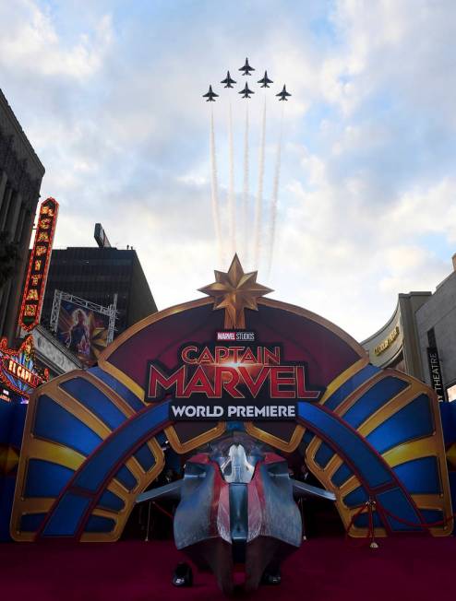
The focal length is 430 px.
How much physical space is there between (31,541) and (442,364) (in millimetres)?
29201

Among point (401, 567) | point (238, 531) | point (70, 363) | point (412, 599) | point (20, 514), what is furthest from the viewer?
point (70, 363)

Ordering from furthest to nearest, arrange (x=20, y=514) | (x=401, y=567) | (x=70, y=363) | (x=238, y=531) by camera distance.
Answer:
(x=70, y=363) > (x=20, y=514) > (x=401, y=567) > (x=238, y=531)

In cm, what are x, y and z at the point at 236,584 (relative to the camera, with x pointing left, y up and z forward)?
(-12, -394, 601)

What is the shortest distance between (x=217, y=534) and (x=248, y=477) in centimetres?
82

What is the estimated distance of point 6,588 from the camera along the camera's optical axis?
635 centimetres

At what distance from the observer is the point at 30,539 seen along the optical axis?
10.7m

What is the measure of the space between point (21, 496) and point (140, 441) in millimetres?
3190

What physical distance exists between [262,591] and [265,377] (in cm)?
661

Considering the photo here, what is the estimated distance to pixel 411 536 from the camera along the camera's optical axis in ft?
35.7

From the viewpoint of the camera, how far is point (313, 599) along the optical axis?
19.2 ft

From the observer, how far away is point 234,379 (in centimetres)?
1236

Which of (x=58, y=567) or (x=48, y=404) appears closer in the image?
(x=58, y=567)

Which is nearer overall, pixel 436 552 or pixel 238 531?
pixel 238 531

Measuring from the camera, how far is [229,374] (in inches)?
488

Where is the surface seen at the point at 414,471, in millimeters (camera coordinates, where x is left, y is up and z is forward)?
(-4871, -4484, 11367)

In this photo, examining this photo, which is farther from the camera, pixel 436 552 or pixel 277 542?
pixel 436 552

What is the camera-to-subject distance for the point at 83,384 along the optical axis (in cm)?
1215

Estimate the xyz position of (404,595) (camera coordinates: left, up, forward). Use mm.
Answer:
(-2486, -4148, 6105)

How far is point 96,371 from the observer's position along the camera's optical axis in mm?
12367

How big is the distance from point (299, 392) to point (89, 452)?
5896 mm

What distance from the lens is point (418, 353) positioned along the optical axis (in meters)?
34.9

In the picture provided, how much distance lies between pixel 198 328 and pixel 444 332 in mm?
25049
